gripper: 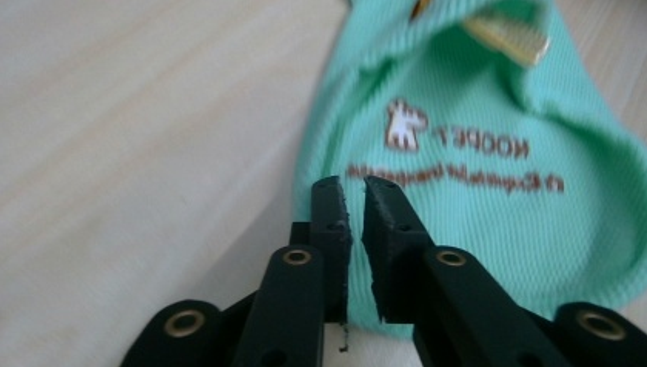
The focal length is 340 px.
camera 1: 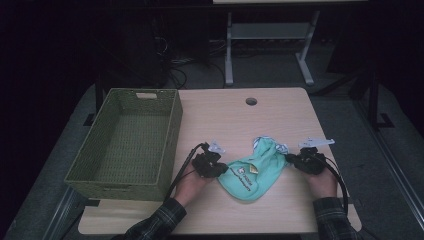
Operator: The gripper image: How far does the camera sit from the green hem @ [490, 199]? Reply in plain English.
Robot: The green hem @ [490, 199] sits 11.4 cm from the camera.
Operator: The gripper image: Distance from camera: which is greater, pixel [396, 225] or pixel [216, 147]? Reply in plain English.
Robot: When pixel [396, 225] and pixel [216, 147] are compared by camera distance, the farther is pixel [216, 147].
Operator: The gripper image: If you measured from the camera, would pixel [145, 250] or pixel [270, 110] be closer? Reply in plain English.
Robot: Depth-wise, of pixel [145, 250] and pixel [270, 110], the nearer is pixel [145, 250].
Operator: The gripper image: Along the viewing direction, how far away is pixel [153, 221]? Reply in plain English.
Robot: Looking through the camera, pixel [153, 221] is about 12.3 cm away.
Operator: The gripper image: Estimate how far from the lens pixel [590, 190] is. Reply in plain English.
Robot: In camera coordinates, pixel [590, 190] has a depth of 12.3 cm.
